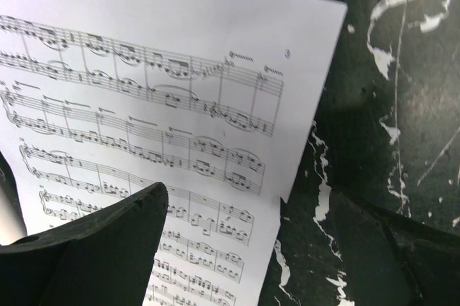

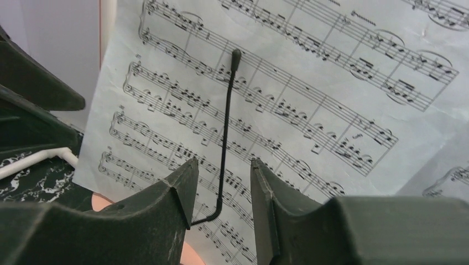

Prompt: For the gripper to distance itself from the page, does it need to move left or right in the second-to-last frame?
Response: Right.

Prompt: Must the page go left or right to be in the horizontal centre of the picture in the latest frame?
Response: Left.

